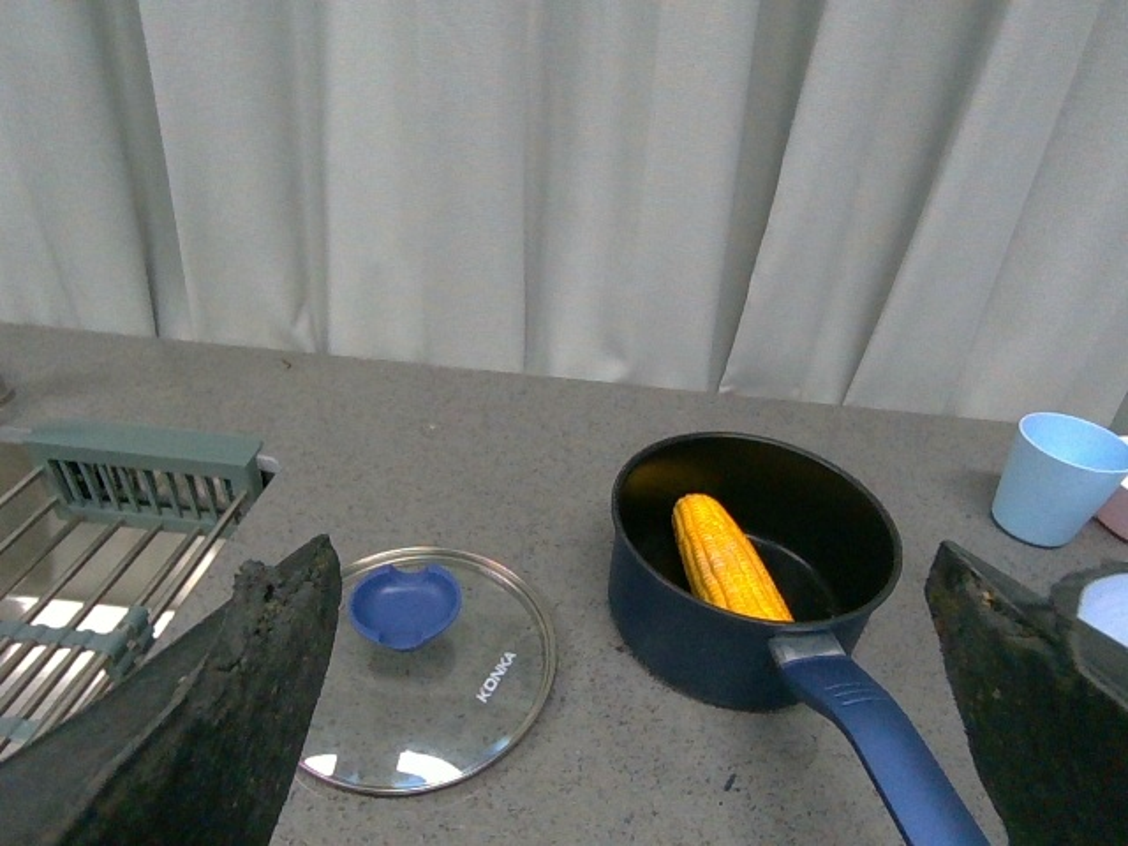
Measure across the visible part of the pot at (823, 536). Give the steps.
Real size: about 13.5 cm
Edges: (768, 710), (893, 521)
Size in pixels = sqrt((893 - 768)^2 + (710 - 521)^2) = 227 px
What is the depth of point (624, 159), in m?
0.59
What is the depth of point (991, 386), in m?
0.69
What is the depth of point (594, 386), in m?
0.71
